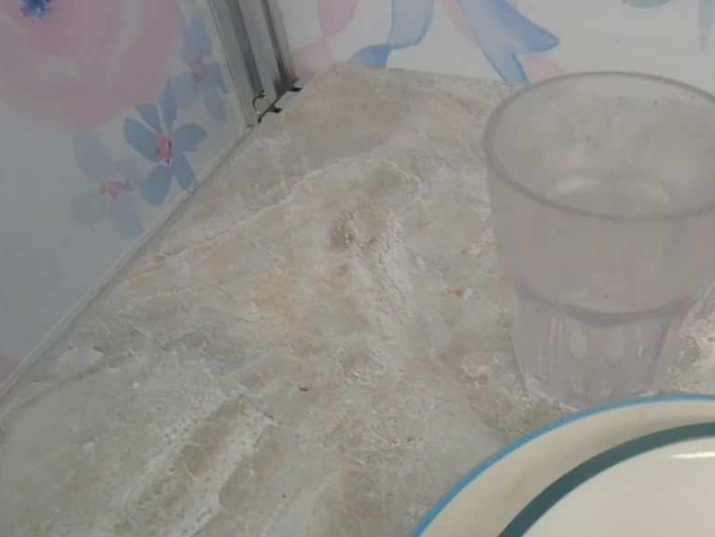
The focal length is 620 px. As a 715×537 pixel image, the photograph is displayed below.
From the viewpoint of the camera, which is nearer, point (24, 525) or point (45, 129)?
point (24, 525)

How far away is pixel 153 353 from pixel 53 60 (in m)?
0.169

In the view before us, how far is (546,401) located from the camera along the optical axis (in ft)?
0.734

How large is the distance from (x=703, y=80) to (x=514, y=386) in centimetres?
27.8

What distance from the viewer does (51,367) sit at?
0.289 metres

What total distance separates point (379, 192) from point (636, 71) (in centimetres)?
20.1

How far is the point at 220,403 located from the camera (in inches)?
10.12

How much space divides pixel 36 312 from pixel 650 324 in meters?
0.315

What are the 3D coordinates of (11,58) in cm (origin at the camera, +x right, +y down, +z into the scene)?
(-15.1, -8.6, 36.0)

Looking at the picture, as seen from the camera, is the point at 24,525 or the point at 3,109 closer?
the point at 24,525

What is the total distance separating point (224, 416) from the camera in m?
0.251

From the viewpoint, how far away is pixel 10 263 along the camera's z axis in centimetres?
35.9

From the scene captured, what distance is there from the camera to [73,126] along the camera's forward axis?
1.284ft

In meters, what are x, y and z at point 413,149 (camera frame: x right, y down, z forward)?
(0.036, -0.062, 0.377)

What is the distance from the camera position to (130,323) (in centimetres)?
30.1

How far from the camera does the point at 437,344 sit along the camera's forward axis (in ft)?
0.849

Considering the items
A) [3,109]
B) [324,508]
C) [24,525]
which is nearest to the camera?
[324,508]

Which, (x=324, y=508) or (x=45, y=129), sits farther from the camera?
(x=45, y=129)

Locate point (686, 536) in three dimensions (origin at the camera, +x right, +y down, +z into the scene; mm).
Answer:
(83, 64, 137)

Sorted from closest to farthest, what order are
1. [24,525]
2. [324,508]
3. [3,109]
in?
[324,508], [24,525], [3,109]

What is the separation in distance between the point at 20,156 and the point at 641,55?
354 millimetres

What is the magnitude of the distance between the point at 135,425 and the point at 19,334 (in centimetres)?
13.5

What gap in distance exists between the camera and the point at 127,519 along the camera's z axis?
0.739ft
